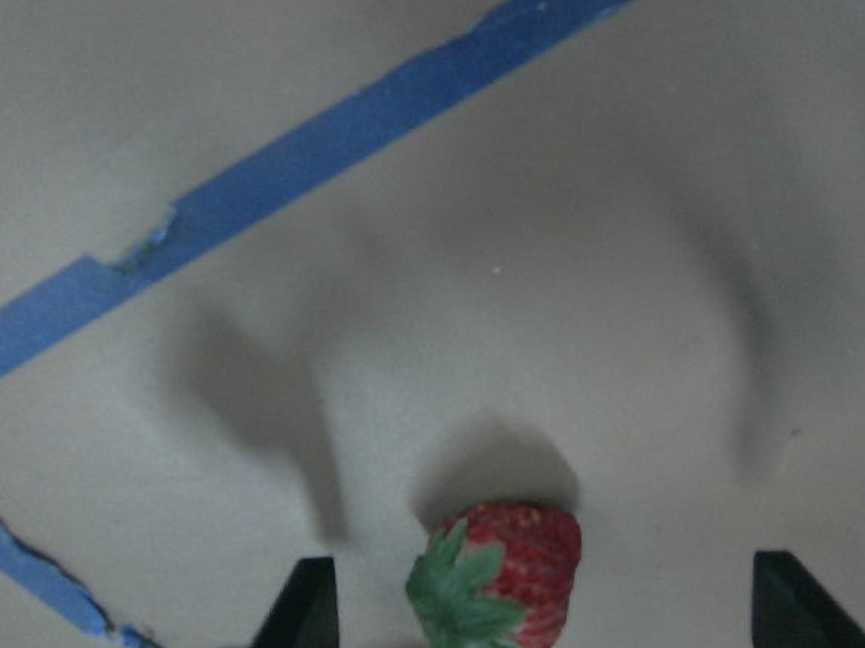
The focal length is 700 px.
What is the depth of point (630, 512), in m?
0.163
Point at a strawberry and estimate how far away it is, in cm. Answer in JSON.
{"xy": [490, 588], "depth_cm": 13.0}
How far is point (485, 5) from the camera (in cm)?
10.9
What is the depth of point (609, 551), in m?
0.167
